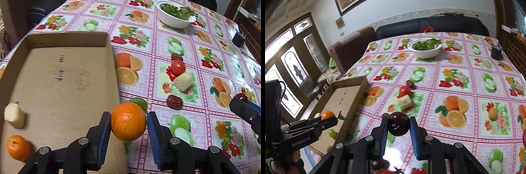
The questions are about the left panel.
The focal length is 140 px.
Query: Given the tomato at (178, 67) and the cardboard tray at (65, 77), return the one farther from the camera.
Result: The tomato
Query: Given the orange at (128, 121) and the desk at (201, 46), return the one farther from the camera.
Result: The desk
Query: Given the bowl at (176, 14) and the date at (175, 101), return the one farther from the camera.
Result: The bowl
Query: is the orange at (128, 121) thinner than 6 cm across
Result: Yes
